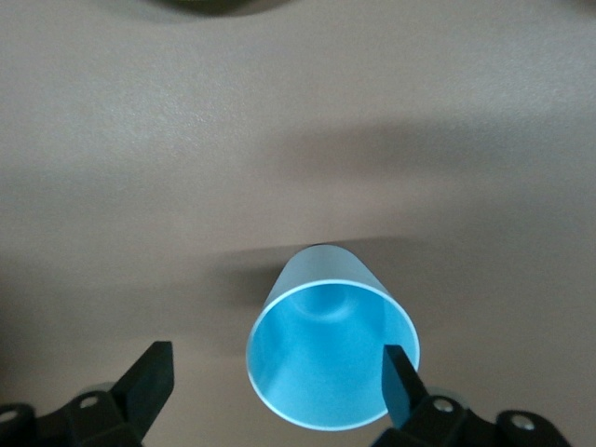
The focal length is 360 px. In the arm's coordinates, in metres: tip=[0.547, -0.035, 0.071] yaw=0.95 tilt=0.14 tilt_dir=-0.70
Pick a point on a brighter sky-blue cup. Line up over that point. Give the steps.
Brighter sky-blue cup: at (326, 323)
Going straight down, the gripper lands at: (286, 295)
Offset right in the image ≈ 0.027 m
Offset up in the image ≈ -0.020 m
Image right, in the arm's axes = (cos(yaw), sin(yaw)) = (cos(0.95), sin(0.95)) = (0.582, 0.813)
Image up, in the arm's axes = (-sin(yaw), cos(yaw)) = (-0.813, 0.582)
Move = offset right × image right + offset up × image up = 0.027 × (0.582, 0.813) + (-0.020) × (-0.813, 0.582) = (0.032, 0.010) m
New position = tip + move = (0.547, -0.035) + (0.032, 0.010) = (0.579, -0.025) m
Distance to move = √(0.032² + 0.010²) = 0.034 m
Lined up before moving (within 0.02 m)? 0.034 ≥ 0.02, so no
